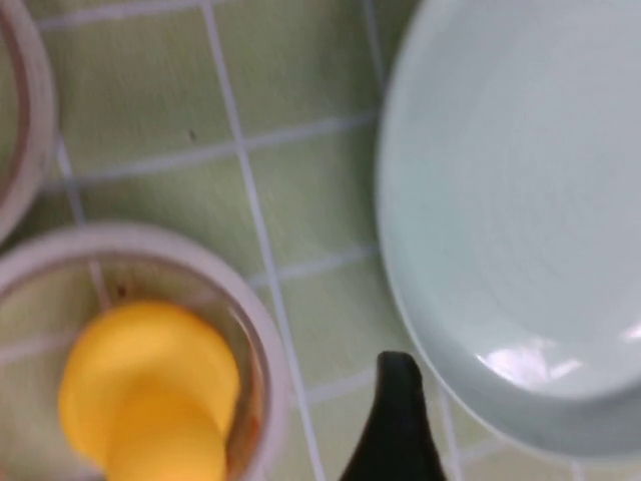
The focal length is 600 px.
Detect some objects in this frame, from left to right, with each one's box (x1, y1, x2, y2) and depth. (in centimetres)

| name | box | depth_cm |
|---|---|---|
| tape roll | [0, 0, 57, 242] | 15.2 |
| yellow plastic object | [59, 302, 240, 481] | 14.5 |
| white plate | [378, 0, 641, 459] | 20.4 |

